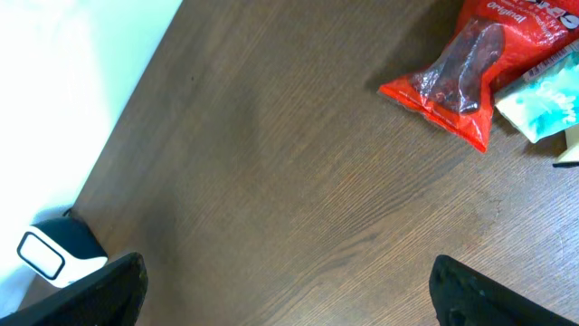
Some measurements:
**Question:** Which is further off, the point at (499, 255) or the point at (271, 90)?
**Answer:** The more distant is the point at (271, 90).

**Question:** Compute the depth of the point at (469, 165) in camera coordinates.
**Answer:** 29.2 cm from the camera.

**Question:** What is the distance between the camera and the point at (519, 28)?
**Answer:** About 22.4 cm from the camera.

